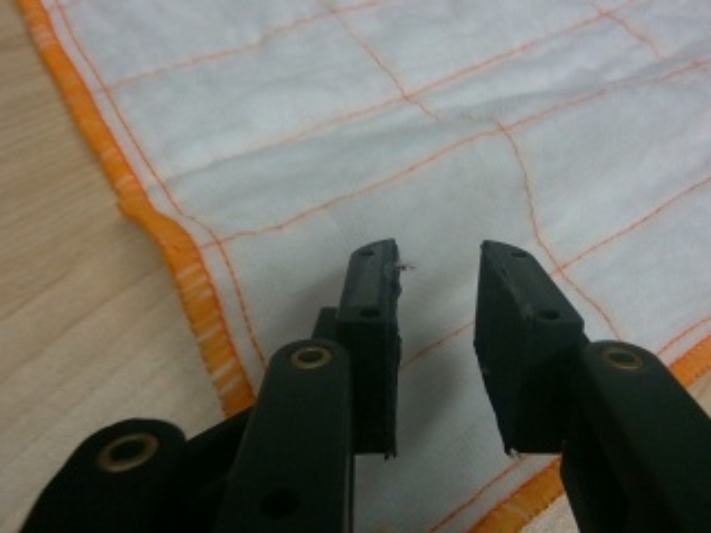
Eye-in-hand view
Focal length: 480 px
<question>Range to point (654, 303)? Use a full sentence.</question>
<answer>The camera is separated from point (654, 303) by 129 millimeters.</answer>
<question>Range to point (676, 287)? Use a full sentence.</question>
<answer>The camera is separated from point (676, 287) by 131 millimeters.</answer>
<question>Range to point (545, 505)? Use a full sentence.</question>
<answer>The camera is separated from point (545, 505) by 106 millimeters.</answer>
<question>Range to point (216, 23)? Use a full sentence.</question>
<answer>The camera is separated from point (216, 23) by 179 millimeters.</answer>
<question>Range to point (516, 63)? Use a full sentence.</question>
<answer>The camera is separated from point (516, 63) by 173 millimeters.</answer>
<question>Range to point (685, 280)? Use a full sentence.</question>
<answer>The camera is separated from point (685, 280) by 132 millimeters.</answer>
